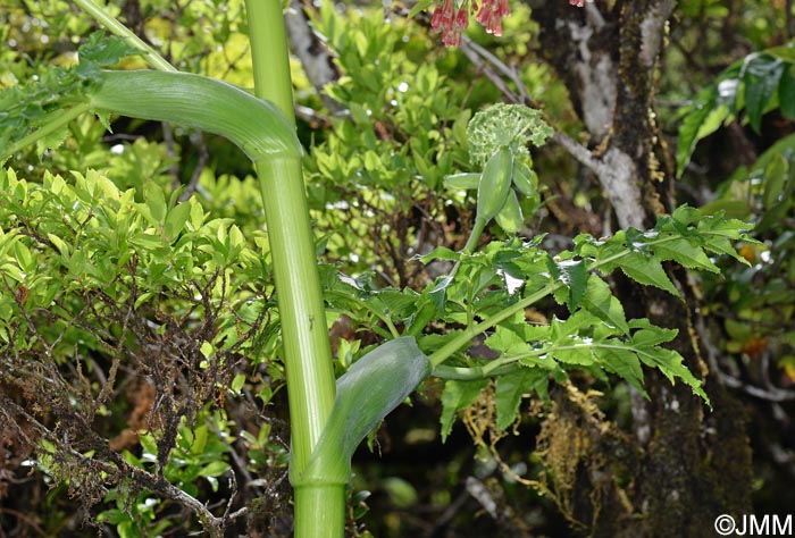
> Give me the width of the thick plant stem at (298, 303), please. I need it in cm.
Edge to edge, the thick plant stem at (298, 303) spans 2.2 centimeters.
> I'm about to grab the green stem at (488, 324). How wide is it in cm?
A grasp on the green stem at (488, 324) requires a jaw opening of about 0.6 centimeters.
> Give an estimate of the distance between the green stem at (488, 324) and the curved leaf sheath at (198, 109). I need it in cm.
The distance from the green stem at (488, 324) to the curved leaf sheath at (198, 109) is 20.6 centimeters.
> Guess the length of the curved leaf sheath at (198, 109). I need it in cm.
From one end to the other, the curved leaf sheath at (198, 109) is roughly 10.5 centimeters.
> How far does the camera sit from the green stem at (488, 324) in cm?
The camera is separated from the green stem at (488, 324) by 81.8 centimeters.
